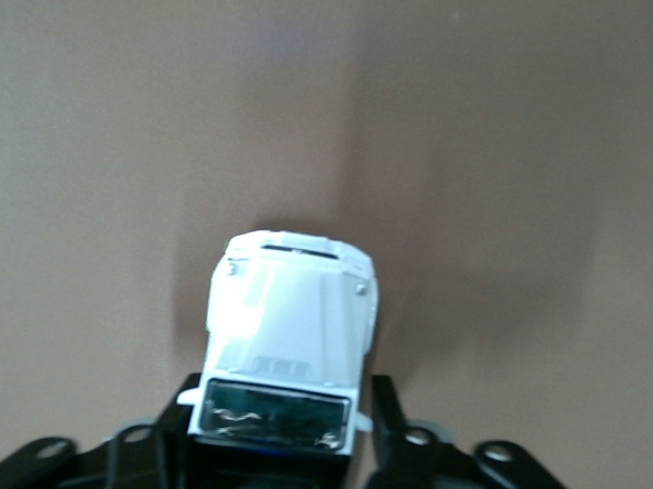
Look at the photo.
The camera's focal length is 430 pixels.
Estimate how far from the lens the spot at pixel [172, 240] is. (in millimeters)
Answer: Depth: 153 millimeters.
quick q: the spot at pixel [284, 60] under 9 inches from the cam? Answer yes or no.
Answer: Yes
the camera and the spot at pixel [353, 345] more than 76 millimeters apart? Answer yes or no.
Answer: Yes
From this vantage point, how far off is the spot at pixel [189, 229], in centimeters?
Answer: That's 15.2 centimeters.
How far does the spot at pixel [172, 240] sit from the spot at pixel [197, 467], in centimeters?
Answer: Close to 7.5 centimeters.
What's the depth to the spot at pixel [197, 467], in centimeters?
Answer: Depth: 11.3 centimeters.
